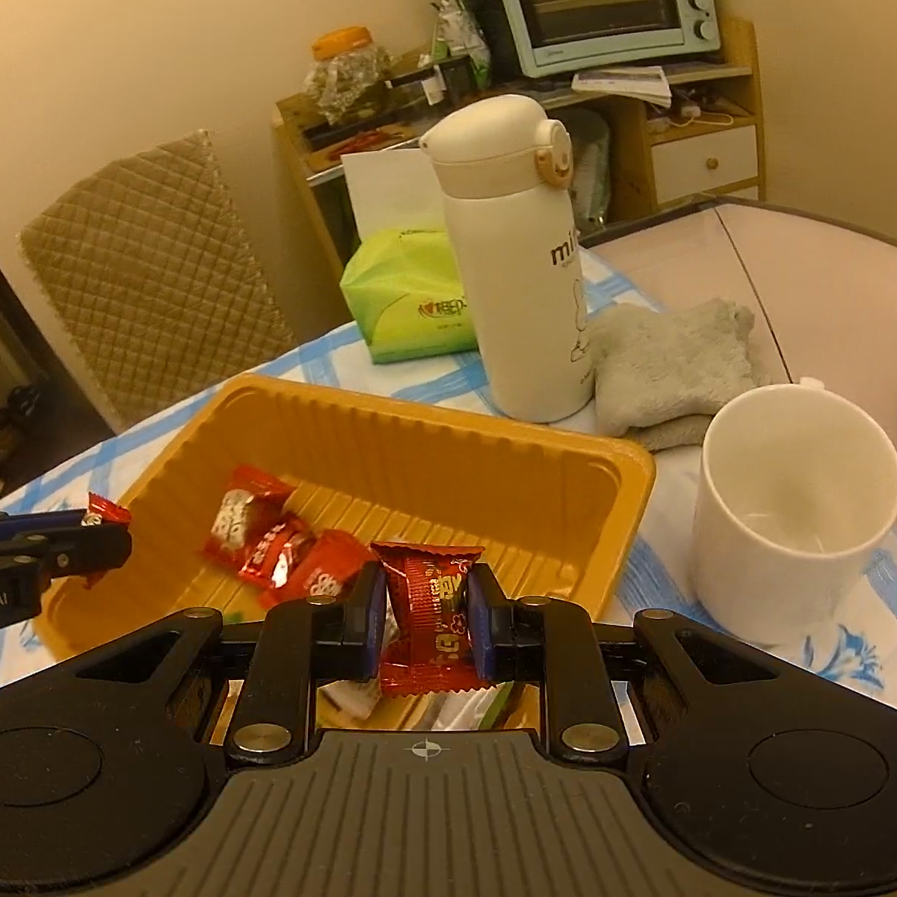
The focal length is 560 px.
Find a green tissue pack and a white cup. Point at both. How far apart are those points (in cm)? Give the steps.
Green tissue pack: pixel (404, 294), depth ≈ 38.1 cm
White cup: pixel (802, 480), depth ≈ 20.5 cm
Gap across the image ≈ 21.6 cm
Depth gap = 38.1 − 20.5 = 17.6 cm
Distance = √(gap across the image² + depth gap²) = √(21.6² + 17.6²) = 27.9 cm
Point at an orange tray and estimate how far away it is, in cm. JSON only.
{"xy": [553, 504], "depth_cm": 25.0}
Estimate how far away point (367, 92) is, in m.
0.83
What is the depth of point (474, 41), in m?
0.84
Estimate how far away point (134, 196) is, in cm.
85.4
